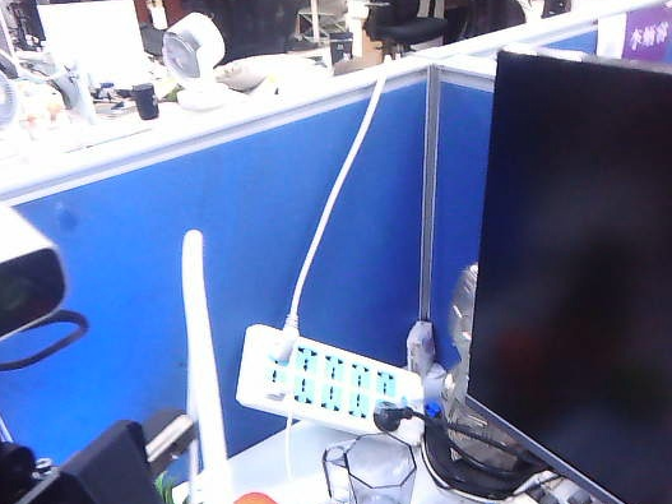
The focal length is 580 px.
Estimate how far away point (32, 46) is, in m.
2.911
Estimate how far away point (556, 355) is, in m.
0.486
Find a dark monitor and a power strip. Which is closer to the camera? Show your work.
Dark monitor: pixel (571, 348), depth ≈ 47.0 cm
Power strip: pixel (333, 385), depth ≈ 73.1 cm
Compare the depths: 47.0 < 73.1
Closer: dark monitor
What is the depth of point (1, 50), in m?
2.281
